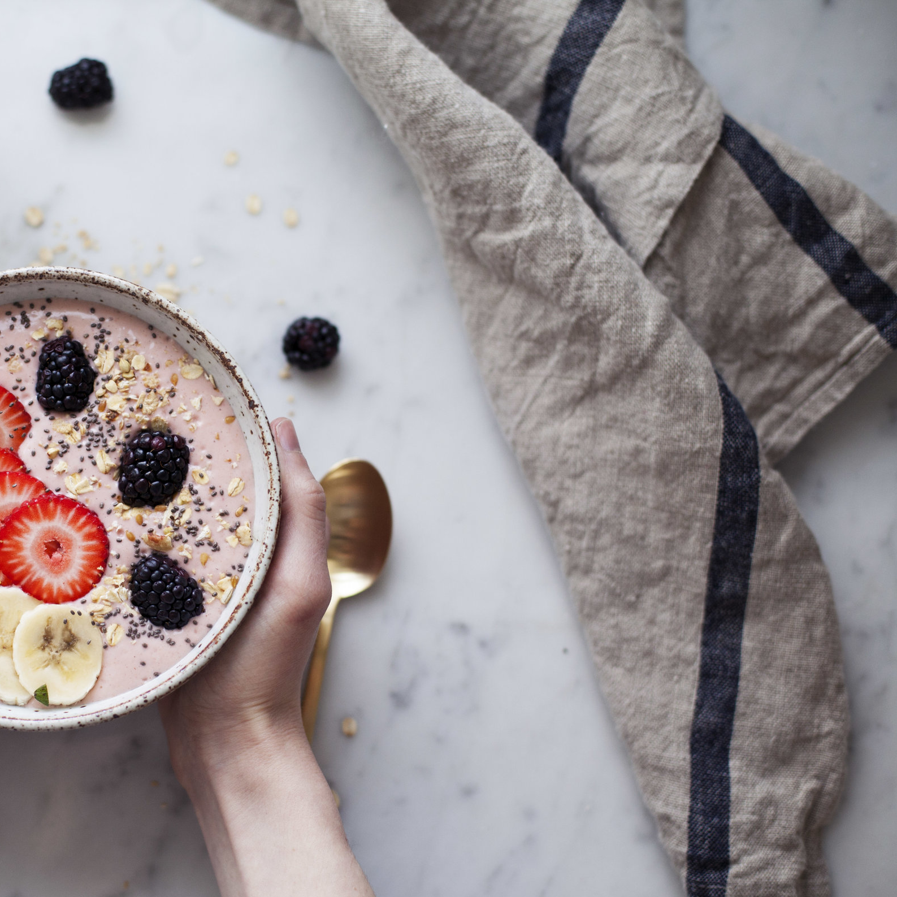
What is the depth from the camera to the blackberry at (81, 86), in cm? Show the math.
Edges: (49, 86), (113, 86)
Physical size across the line of sight ≈ 2.4 cm
Size in the image = 113 − 49 = 64 px
Focal length ≈ 1860 px
Depth = focal length × physical size / size in the image = 1860 × 2.4 / 64 = 69.8 cm
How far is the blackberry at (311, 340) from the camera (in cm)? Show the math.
Edges: (282, 343), (339, 343)
Physical size across the line of sight ≈ 2.1 cm
Size in the image = 339 − 282 = 57 px
Depth = focal length × physical size / size in the image = 1860 × 2.1 / 57 = 68.5 cm
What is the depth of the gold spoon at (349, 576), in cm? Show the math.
Edges: (335, 464), (311, 738)
Physical size across the line of sight ≈ 10.4 cm
Size in the image = √((335 − 311)² + (738 − 464)²) = 275 px
Depth = focal length × physical size / size in the image = 1860 × 10.4 / 275 = 70.3 cm
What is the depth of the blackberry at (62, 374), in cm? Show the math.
Edges: (66, 336), (66, 412)
Physical size across the line of sight ≈ 2.6 cm
Size in the image = 412 − 336 = 76 px
Depth = focal length × physical size / size in the image = 1860 × 2.6 / 76 = 63.6 cm
